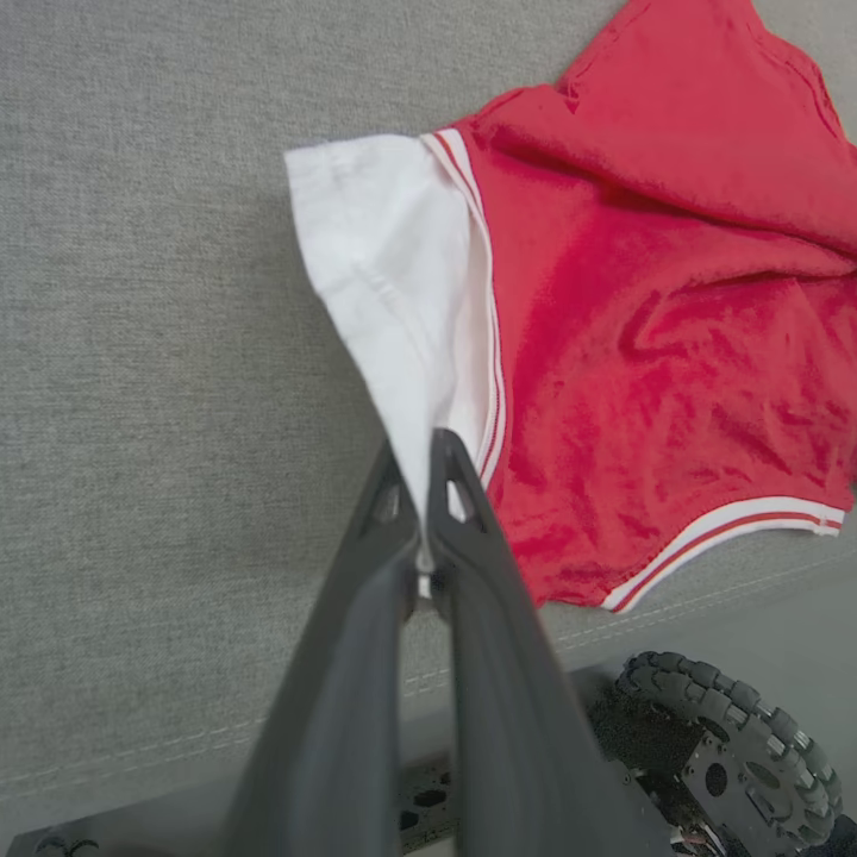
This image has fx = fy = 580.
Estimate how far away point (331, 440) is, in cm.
19.0
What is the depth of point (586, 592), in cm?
21.7
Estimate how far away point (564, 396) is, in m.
0.218
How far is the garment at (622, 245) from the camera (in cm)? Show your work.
True size ≈ 21.0 cm
Endpoints: (551, 84), (750, 533)
Apparent size = √((750 − 551)² + (533 − 84)²) = 491 px
Distance = focal length × true size ÷ apparent size = 580 × 21.0 ÷ 491 = 24.8 cm
